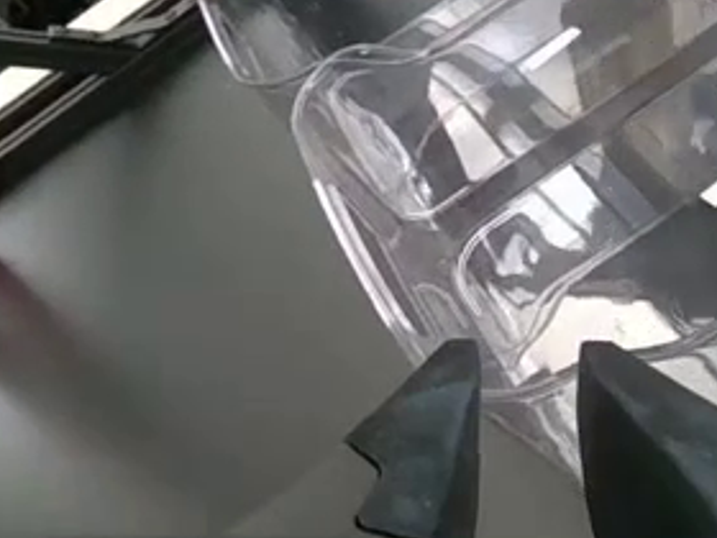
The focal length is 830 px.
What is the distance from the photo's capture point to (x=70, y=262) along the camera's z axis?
51.3 cm

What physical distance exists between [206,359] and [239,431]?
0.163 ft

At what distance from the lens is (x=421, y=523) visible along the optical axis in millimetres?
61

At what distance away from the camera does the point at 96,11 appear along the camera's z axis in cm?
69.9

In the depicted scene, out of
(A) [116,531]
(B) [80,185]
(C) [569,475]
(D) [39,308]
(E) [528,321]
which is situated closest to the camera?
(C) [569,475]

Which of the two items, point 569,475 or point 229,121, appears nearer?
point 569,475

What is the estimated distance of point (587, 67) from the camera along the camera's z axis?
389 millimetres

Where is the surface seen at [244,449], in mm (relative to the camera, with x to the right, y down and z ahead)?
(-47, 75, 361)

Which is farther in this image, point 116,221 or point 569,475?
point 116,221

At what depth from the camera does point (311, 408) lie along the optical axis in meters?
0.35

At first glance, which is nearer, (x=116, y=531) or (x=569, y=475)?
(x=569, y=475)

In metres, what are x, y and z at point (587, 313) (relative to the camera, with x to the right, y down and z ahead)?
(0.088, 0.017, 0.311)

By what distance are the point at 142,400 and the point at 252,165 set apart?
14.7 centimetres

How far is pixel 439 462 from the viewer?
0.07 metres

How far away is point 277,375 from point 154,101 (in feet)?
0.93

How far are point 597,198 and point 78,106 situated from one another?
0.41 m

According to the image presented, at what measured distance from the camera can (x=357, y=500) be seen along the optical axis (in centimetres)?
6.4

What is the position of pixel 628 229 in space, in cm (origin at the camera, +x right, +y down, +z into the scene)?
(10.9, -1.6, 32.4)

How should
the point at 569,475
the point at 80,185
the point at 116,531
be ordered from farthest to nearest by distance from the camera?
the point at 80,185
the point at 116,531
the point at 569,475

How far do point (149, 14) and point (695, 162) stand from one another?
1.478ft

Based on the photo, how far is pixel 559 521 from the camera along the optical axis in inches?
10.75

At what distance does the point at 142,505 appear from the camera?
0.37m

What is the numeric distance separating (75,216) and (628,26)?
356 mm
